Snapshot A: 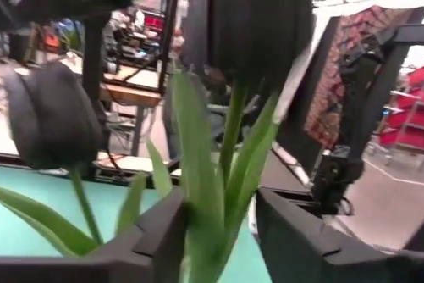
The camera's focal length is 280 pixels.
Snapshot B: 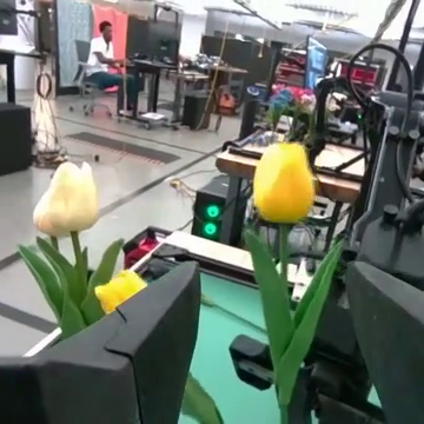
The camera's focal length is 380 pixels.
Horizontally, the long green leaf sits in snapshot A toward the left.
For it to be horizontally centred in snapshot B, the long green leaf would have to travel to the right.
